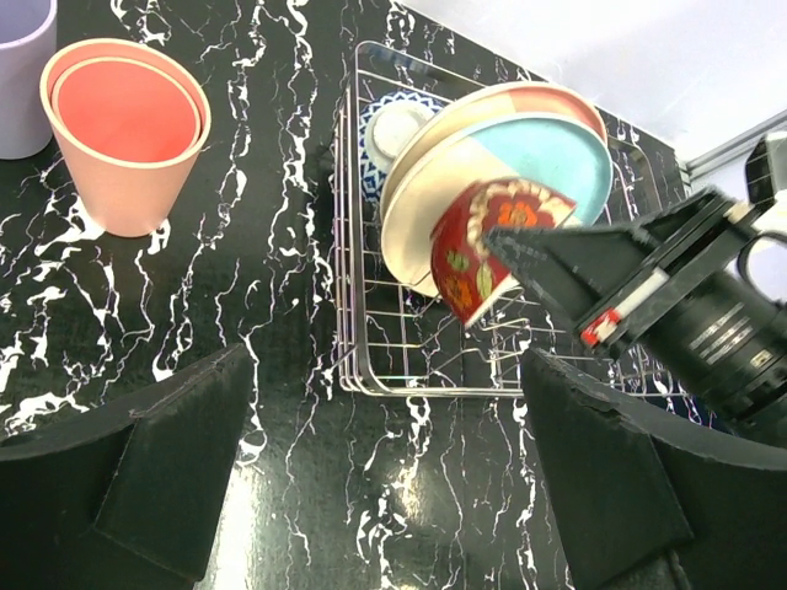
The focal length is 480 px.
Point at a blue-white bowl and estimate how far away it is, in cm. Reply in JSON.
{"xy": [397, 116], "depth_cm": 41.1}
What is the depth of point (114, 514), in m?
0.075
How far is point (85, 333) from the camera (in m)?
0.341
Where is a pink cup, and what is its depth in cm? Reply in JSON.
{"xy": [129, 191], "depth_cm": 29.7}
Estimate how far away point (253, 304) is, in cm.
40.9
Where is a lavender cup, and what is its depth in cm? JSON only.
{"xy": [31, 54], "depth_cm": 27.1}
